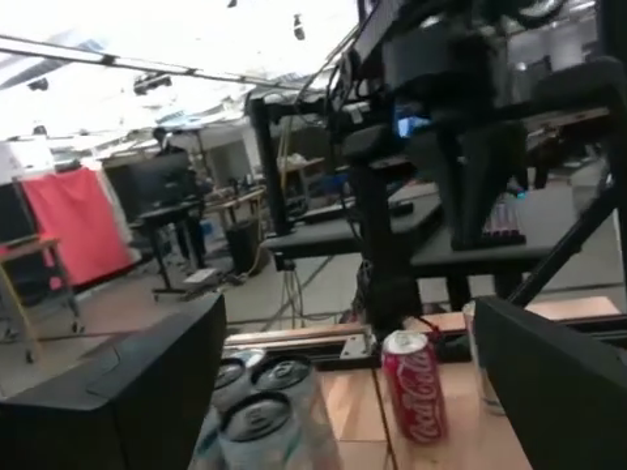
Is the gripper going to be short of the silver can near [231, 389] even after moving 9 centimeters in the direction it points?
Answer: Yes
The red Coca-Cola can near [408, 357] — how far ahead of the fingertips along the approach axis?
Answer: 31.0 centimeters
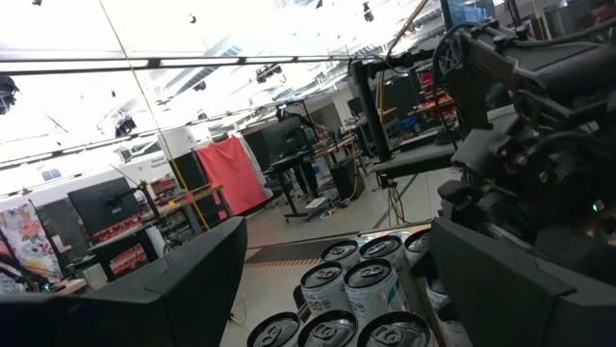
Is the gripper going to be short of the black-topped can near [330, 332] even after moving 20 centimeters in the direction it points?
Answer: No
The tall can near [375, 294] — how far ahead of the fingertips along the approach axis?
Answer: 14.9 centimeters
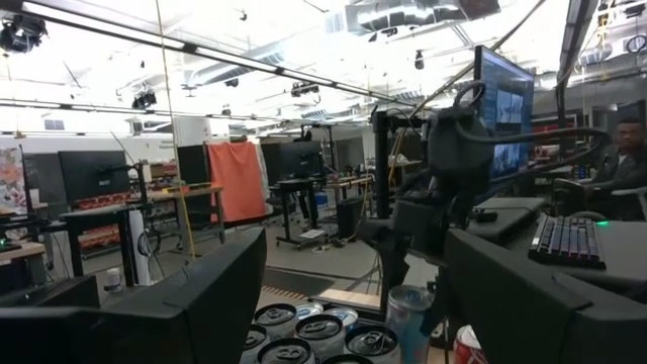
Is the gripper going to be short of the silver can near [319, 330] even after moving 40 centimeters in the direction it points?
Answer: No
The tall can near [371, 339] — how far ahead of the fingertips along the approach axis?
Answer: 16.2 centimeters
